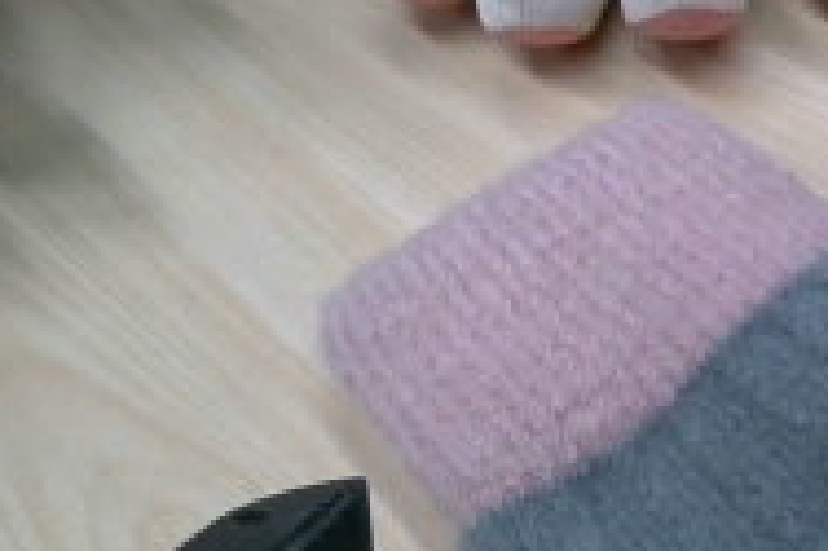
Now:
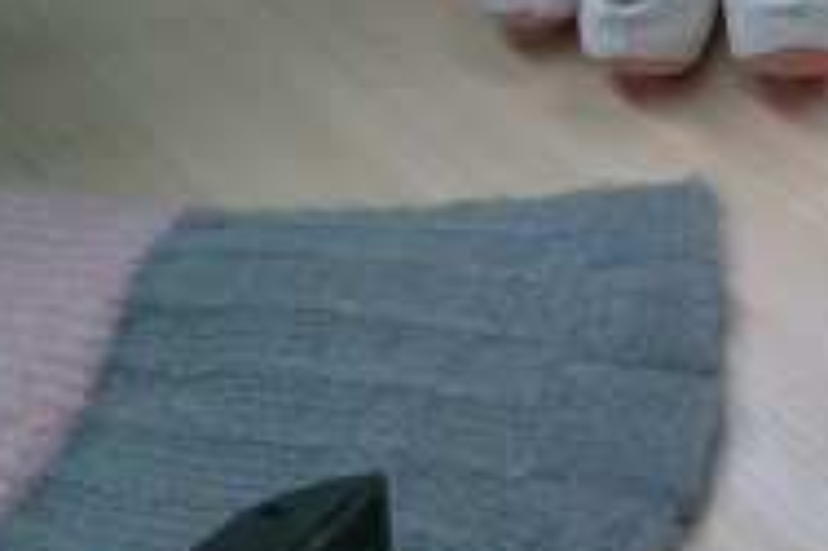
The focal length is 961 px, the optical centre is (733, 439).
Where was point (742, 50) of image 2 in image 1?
[633, 15]
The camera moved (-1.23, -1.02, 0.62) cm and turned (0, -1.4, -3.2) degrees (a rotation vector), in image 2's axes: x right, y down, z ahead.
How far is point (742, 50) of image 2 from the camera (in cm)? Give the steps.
Match in image 1: (633, 15)
Lens distortion: small
Without the rotation = (633, 15) rotated by (0, 1.4, 3.2) degrees = (680, 12)
Disparity in x = 680 − 742 = -62 px
Pixels from centre = 680 − 733 = -53 px
Depth = (focal length × move right − pixels from centre × move ahead) / disparity = (961 × (-1.23) − (-53) × 0.62) / (-62) = (-1182.03 − (-32.86)) / (-62) = -1149.17 / (-62) = 18.5 cm
